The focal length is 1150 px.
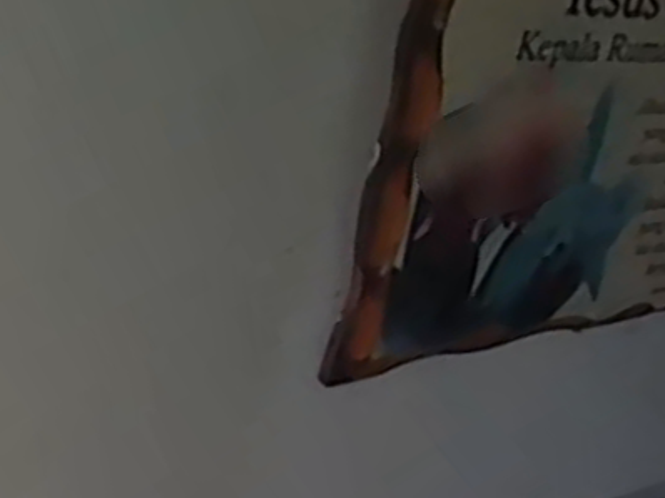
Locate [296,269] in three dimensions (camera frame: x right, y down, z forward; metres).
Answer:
(-0.017, 0.010, 0.540)

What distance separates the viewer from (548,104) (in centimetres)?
53.4

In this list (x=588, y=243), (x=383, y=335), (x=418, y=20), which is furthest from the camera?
(x=588, y=243)

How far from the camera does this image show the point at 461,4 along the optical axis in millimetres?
491

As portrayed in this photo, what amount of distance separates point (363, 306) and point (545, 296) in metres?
0.124

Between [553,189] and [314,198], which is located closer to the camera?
[314,198]

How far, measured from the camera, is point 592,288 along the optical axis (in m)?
0.650

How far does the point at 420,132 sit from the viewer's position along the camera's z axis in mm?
516

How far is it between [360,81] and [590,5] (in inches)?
5.02

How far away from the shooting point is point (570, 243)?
2.006ft

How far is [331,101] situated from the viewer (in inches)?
19.89

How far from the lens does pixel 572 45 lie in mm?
549

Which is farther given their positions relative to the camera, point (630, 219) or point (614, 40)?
point (630, 219)

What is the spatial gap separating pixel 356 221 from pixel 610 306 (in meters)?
0.214

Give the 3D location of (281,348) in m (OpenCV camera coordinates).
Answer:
(-0.025, 0.048, 0.555)

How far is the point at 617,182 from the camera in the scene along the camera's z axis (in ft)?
2.050

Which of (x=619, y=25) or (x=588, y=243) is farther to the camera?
(x=588, y=243)

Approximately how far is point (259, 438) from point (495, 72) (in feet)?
0.692

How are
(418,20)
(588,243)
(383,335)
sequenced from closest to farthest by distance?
(418,20) → (383,335) → (588,243)

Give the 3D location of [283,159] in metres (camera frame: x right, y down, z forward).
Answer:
(-0.022, -0.040, 0.518)

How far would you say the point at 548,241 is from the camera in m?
0.601

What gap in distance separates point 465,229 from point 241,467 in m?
0.162

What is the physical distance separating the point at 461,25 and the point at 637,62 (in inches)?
5.27
